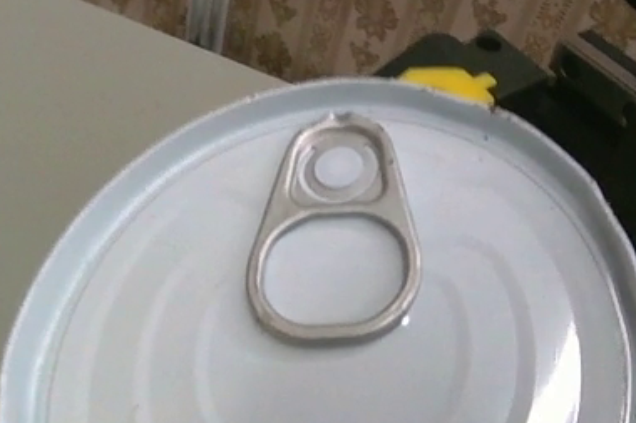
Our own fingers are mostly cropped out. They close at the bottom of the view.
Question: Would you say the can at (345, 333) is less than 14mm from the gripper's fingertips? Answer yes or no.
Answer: no

